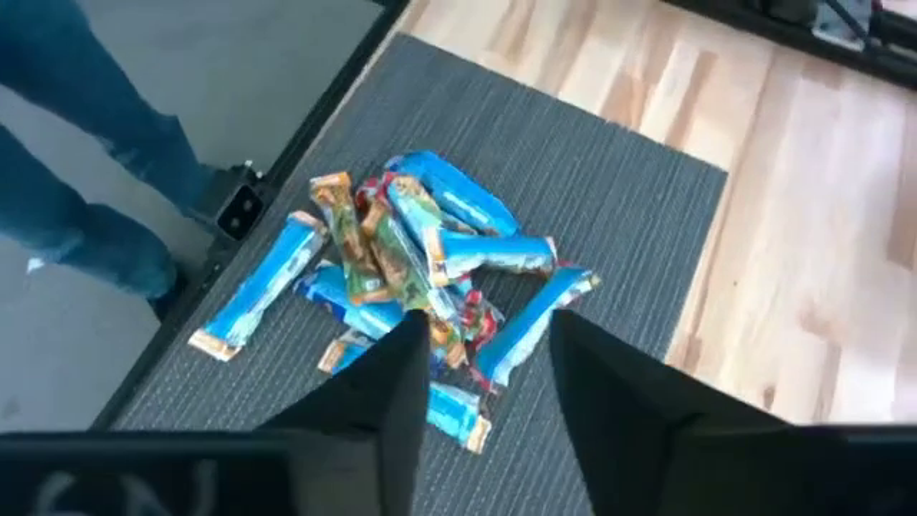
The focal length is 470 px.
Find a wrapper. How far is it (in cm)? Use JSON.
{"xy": [221, 338], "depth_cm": 35.6}
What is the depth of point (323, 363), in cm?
35.7
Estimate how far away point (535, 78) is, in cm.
47.0
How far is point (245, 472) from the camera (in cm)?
3.4
